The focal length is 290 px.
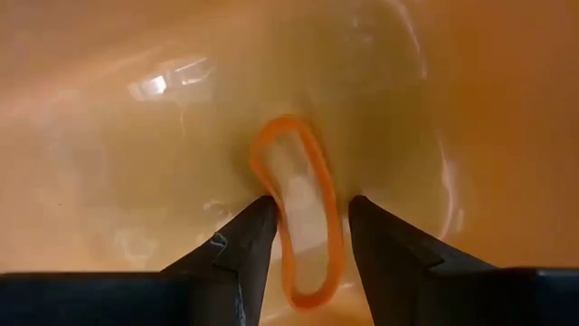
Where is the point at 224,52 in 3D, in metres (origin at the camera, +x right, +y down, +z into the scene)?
(-0.019, -0.032, 0.088)

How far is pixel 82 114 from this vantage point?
0.088m

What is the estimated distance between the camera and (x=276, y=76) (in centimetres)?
9.2

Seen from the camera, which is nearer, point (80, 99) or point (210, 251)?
point (210, 251)

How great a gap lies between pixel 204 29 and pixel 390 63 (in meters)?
0.059

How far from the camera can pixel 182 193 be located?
0.099 metres

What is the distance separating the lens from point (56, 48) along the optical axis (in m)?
0.081

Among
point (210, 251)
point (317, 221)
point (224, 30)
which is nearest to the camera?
point (210, 251)

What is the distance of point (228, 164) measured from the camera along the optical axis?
0.098m

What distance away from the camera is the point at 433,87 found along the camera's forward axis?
0.328ft

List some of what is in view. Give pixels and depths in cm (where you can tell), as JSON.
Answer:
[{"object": "orange rubber band", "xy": [298, 172]}, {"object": "yellow basket", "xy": [136, 163], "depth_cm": 9.4}]

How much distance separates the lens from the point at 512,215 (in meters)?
0.109

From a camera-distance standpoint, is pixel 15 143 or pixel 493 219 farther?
pixel 493 219

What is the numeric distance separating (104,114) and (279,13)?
0.061 metres

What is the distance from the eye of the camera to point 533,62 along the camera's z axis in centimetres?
9.3

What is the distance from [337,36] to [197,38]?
4.2 centimetres

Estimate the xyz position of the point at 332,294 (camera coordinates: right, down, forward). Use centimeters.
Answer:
(1.8, 5.3, 11.6)

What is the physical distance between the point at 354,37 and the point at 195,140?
0.195ft
